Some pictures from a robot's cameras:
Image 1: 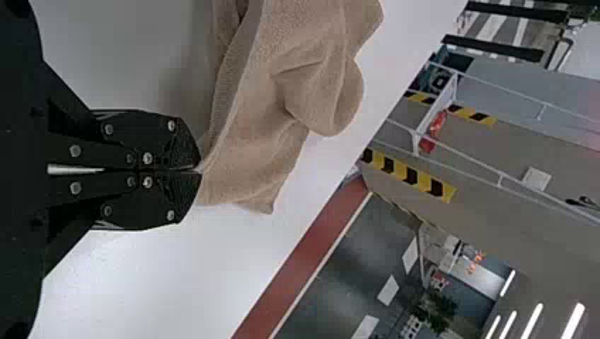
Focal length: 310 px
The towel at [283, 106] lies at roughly 40 cm from the camera.
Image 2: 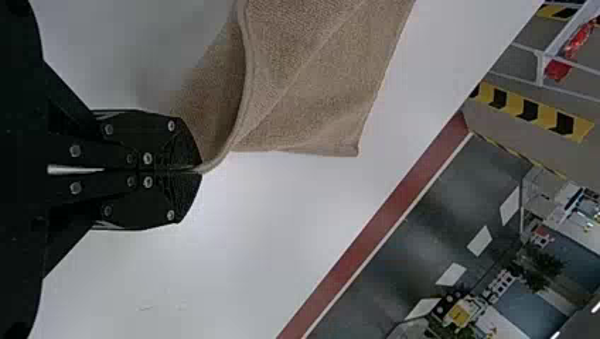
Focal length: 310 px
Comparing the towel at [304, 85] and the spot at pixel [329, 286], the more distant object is the spot at pixel [329, 286].
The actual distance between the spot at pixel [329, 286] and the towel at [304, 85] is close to 277 cm.
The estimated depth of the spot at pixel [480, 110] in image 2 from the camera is 227 cm.
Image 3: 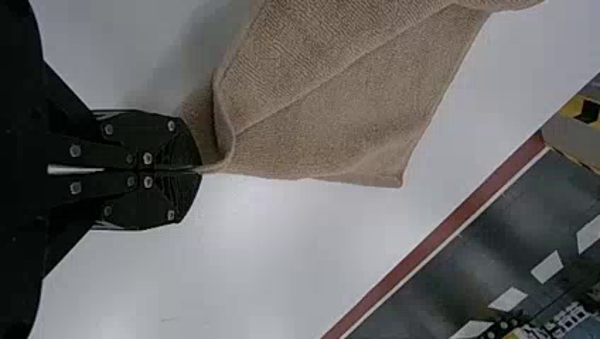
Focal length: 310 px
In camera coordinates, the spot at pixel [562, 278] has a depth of 726 cm.
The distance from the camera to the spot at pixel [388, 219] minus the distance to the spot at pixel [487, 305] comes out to -502 cm.
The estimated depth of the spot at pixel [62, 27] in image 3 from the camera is 16 cm.
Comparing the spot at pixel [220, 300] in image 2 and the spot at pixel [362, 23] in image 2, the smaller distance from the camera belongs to the spot at pixel [362, 23] in image 2.
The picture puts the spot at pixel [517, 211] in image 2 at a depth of 730 cm.
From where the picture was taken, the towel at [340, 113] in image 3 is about 28 cm away.
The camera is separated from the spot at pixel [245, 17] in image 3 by 20 cm.
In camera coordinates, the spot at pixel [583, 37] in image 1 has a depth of 759 cm.
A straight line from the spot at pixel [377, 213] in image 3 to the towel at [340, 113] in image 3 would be 18 cm long.
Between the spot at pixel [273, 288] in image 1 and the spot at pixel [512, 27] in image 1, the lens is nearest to the spot at pixel [273, 288] in image 1.
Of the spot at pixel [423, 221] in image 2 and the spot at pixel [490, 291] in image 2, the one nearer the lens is the spot at pixel [423, 221] in image 2.
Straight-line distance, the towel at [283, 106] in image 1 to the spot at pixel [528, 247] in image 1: 221 cm.
